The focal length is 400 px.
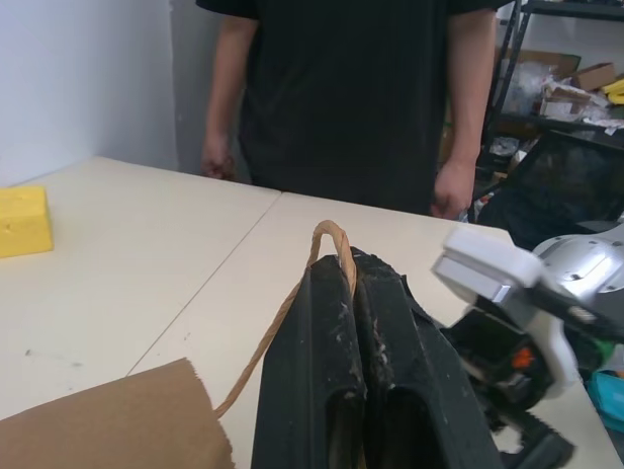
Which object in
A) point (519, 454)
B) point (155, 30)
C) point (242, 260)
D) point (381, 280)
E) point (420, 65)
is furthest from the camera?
point (155, 30)

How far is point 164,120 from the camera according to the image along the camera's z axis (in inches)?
37.09

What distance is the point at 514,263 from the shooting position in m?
0.158

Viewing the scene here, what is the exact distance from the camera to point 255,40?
0.740m

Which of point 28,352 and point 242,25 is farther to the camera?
point 242,25

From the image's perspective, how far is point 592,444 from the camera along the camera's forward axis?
0.310m

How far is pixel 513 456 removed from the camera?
0.173 m

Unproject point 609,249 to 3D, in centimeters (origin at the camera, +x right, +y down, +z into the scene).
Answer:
(17.9, 0.9, 23.5)

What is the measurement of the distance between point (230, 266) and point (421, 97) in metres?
0.434

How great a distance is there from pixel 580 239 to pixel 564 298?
122 mm

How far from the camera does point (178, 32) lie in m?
0.915

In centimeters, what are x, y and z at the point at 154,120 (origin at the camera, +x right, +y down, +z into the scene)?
(-36.0, -26.2, 90.7)

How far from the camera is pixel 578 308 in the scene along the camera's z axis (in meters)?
0.152

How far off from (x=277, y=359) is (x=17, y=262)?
0.503 metres

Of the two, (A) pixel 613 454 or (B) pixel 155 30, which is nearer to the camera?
(A) pixel 613 454

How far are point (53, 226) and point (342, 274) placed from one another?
562 mm

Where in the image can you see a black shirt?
(353, 93)

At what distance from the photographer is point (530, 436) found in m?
0.176
